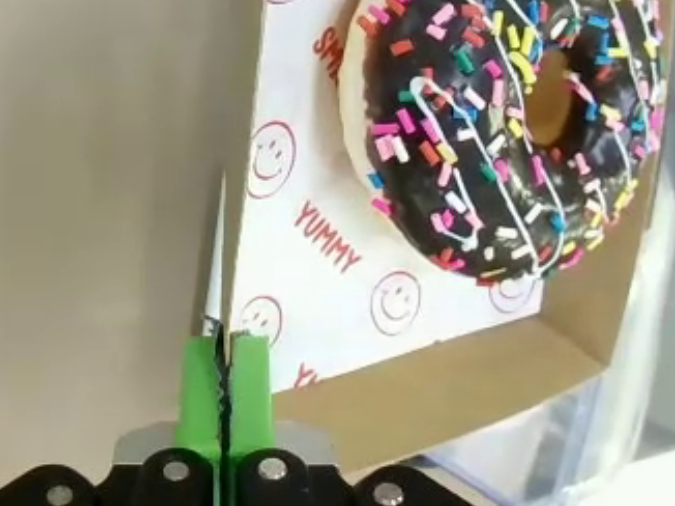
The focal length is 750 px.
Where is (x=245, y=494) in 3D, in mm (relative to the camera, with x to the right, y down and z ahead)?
(-13, 37, 110)

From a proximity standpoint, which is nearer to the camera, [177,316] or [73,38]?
[73,38]

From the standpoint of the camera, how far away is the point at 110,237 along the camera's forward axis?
0.417 metres

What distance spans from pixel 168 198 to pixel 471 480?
251mm

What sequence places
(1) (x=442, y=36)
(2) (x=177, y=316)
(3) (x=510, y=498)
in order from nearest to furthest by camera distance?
1. (1) (x=442, y=36)
2. (3) (x=510, y=498)
3. (2) (x=177, y=316)

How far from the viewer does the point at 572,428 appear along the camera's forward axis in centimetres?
39.6

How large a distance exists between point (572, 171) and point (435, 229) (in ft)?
0.184

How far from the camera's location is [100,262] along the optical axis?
1.369ft

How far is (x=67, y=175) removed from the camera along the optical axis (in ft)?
1.304

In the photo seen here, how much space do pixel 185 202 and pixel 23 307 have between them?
113 millimetres

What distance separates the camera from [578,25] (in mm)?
224

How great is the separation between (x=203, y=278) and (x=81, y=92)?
0.135 metres

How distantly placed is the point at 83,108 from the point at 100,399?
174 millimetres

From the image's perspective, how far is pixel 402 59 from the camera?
0.198m

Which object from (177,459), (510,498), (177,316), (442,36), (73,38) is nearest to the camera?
(177,459)

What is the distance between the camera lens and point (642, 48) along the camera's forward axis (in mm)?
237

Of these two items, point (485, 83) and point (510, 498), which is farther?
point (510, 498)

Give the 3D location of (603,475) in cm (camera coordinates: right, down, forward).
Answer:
(16.0, 13.2, 41.6)

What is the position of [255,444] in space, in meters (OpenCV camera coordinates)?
(-0.013, 0.033, 0.127)

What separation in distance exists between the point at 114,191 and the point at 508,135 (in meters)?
0.266

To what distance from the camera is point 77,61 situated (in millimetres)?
387

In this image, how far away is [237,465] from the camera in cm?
11.8

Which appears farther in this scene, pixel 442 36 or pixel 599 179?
pixel 599 179
